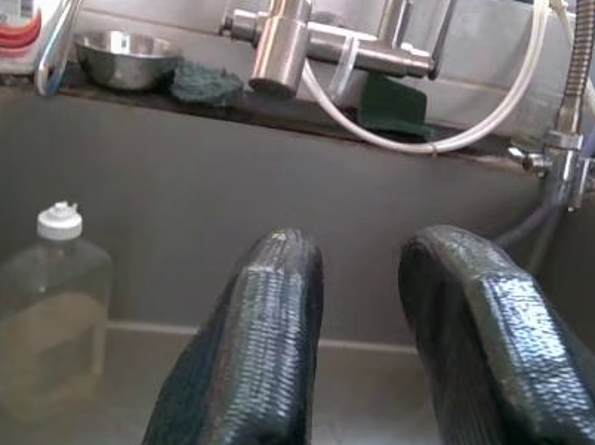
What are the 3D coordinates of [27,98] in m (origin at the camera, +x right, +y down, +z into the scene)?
(-0.211, -0.097, 0.470)

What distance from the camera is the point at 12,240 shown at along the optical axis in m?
0.513

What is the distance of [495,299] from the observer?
69 mm

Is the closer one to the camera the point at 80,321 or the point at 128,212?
the point at 80,321

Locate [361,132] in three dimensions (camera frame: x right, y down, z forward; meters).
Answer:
(0.053, -0.075, 0.490)

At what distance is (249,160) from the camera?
50.8 cm

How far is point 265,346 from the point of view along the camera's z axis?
64 millimetres

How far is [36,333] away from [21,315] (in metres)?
0.017

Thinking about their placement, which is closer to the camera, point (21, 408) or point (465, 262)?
point (465, 262)

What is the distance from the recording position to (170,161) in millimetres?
502

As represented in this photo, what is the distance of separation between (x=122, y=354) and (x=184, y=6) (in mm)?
309

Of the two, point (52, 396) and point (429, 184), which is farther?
point (429, 184)

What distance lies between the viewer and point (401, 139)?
0.511m

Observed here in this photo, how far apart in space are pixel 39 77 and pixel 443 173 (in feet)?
1.131

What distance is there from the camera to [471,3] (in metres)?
0.524

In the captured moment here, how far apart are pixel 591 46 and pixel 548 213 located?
0.196 meters

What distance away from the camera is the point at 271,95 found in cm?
29.1
